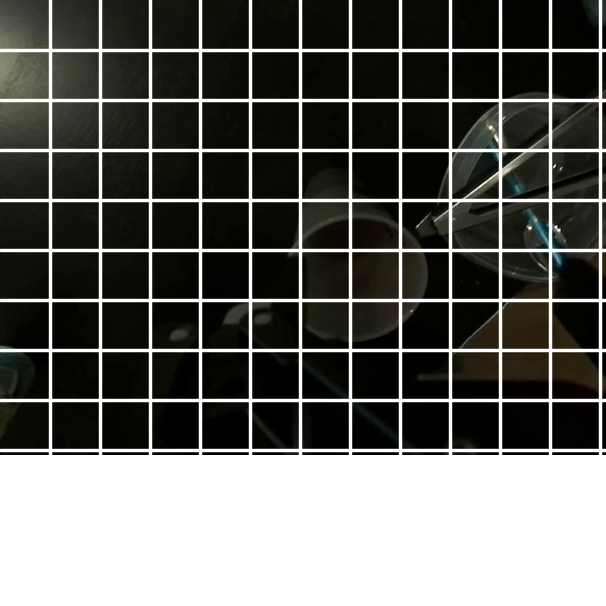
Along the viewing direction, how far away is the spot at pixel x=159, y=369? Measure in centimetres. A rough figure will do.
10
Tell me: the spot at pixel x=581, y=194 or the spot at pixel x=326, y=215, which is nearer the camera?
spot at pixel x=326, y=215
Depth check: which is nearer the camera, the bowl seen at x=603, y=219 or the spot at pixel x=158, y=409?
spot at pixel x=158, y=409
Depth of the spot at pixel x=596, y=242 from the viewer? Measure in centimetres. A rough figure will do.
39
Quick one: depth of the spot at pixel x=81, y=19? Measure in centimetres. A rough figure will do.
40
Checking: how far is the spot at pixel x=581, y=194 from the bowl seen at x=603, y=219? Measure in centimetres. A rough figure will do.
3
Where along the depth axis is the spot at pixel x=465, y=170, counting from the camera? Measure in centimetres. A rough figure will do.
36
